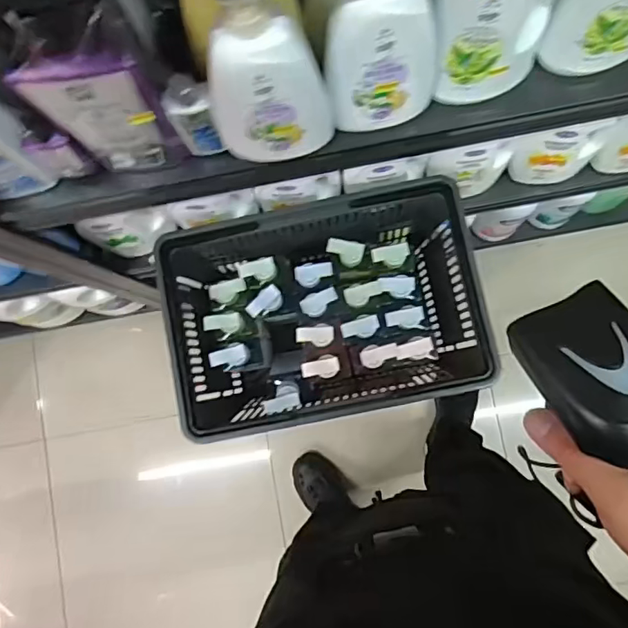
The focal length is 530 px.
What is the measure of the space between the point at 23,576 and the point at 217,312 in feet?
3.450

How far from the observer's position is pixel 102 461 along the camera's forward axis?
4.997 ft

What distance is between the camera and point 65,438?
148.7 centimetres

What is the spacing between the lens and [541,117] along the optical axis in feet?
2.086

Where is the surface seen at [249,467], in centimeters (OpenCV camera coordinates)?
(-17.9, 42.8, 148.2)

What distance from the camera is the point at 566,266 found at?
1694 millimetres

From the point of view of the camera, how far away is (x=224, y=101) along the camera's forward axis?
1.574 ft

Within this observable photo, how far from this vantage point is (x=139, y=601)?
1.528 meters

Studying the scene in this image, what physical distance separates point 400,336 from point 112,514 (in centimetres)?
111.9

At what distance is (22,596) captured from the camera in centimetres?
137.3

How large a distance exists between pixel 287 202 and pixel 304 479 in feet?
2.775

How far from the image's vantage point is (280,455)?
1.430 metres

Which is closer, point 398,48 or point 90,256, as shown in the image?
point 398,48

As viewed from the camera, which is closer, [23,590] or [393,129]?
[393,129]

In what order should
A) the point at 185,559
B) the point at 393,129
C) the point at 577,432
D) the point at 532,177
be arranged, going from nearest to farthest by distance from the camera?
1. the point at 577,432
2. the point at 393,129
3. the point at 532,177
4. the point at 185,559

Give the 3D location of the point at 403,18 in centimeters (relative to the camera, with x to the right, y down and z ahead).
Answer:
(7.3, -24.0, 42.7)

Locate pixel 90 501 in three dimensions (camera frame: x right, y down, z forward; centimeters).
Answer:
(-62.5, 52.6, 149.7)

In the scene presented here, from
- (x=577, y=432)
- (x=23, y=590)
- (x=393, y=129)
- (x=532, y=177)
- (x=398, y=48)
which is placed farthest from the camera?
(x=23, y=590)

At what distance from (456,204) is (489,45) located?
1.040 ft

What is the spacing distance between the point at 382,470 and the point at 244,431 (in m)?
0.710

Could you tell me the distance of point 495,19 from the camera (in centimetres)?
45.1

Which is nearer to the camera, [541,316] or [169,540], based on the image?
[541,316]

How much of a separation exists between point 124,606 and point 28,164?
1.401m
